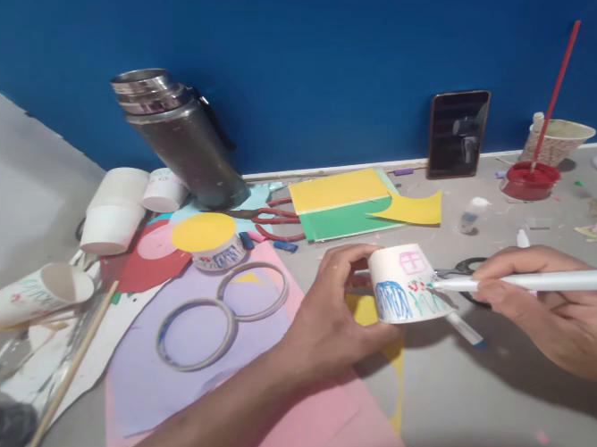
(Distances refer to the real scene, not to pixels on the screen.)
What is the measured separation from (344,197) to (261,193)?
5.62 inches

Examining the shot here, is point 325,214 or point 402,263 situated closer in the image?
point 402,263

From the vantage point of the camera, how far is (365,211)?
0.395m

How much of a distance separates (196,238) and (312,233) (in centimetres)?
14.1

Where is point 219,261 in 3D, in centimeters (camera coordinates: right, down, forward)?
(-9.3, 5.9, 36.5)

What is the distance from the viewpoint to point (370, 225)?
0.381 metres

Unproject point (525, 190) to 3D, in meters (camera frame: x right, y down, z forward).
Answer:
(0.321, -0.062, 0.360)

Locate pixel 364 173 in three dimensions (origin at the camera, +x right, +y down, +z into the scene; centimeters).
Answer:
(11.1, -11.2, 45.4)

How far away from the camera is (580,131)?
345mm

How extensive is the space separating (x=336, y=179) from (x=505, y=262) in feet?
1.047

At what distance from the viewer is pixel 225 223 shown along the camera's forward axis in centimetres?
33.6

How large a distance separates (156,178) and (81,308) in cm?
24.4

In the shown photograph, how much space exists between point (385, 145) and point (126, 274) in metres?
0.472

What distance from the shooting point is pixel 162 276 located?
0.394 m

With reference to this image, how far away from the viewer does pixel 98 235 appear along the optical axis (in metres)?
0.419

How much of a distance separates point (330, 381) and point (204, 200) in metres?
0.345

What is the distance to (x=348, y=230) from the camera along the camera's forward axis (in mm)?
378

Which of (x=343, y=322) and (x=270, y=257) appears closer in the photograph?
(x=343, y=322)

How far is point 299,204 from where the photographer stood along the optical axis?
428 millimetres

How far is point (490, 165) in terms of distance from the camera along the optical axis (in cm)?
43.0
